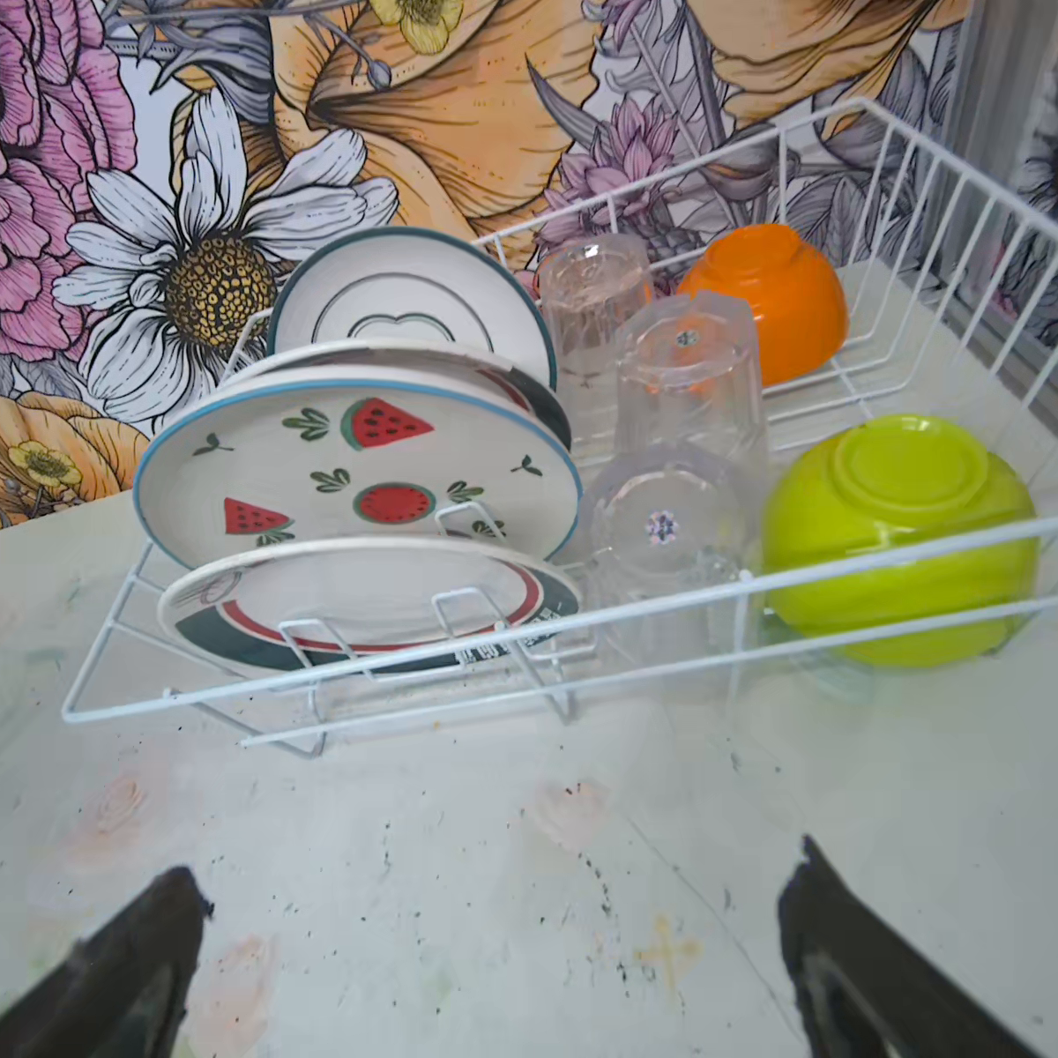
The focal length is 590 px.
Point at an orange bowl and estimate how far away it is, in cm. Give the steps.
Location: (756, 266)
Endpoints: (719, 239), (829, 359)
Size in pixels = sqrt((829 - 719)^2 + (359 - 239)^2) = 163 px
Real size ≈ 10.0 cm
Depth = focal length * real size / size in pixels = 590 * 10.0 / 163 = 36.2 cm
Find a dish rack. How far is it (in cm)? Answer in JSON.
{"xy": [909, 361], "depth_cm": 38.6}
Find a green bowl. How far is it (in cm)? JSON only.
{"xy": [904, 482], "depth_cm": 23.7}
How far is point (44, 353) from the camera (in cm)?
52.7
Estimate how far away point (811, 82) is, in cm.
40.4
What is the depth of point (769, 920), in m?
0.229
